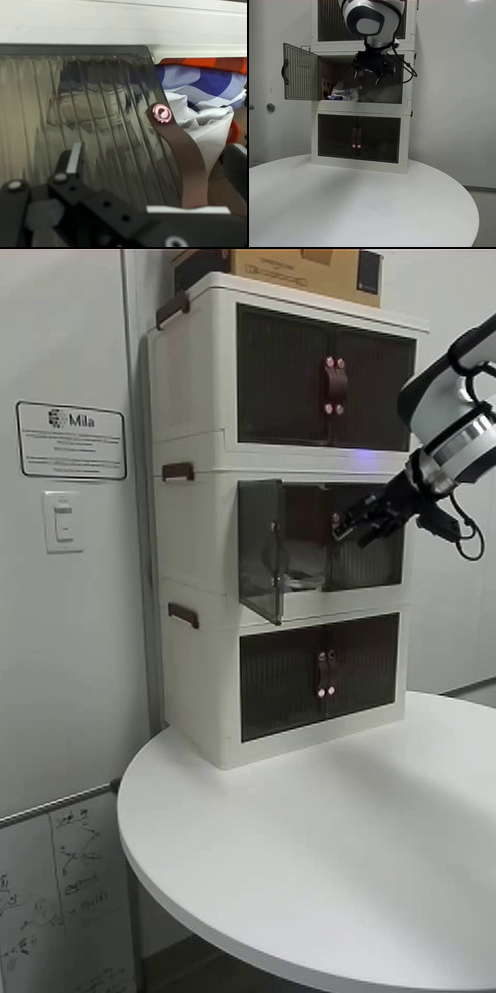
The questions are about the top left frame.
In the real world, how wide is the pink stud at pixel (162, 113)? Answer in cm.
The pink stud at pixel (162, 113): about 1.5 centimeters.

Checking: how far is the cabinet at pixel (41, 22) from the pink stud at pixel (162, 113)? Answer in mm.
~110 millimeters

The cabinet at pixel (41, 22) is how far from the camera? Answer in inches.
It's 7.3 inches away.

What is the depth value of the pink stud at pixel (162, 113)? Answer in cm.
It's 17.9 centimeters away.

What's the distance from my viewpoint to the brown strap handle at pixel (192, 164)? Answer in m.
Depth: 0.169 meters.

